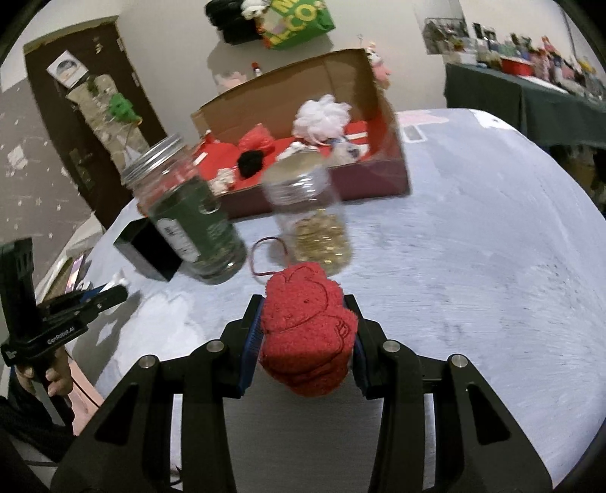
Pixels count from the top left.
Query: Does a 2.3 in opening suffice to grasp the black scrunchie located at (251, 160) across its width?
Result: yes
Query: Compute the depth of the black scrunchie located at (251, 160) in camera coordinates.
Result: It's roughly 12.6 in from the lens.
Query: Range to the thin white cloth located at (487, 266)?
Result: That's 4.6 in.
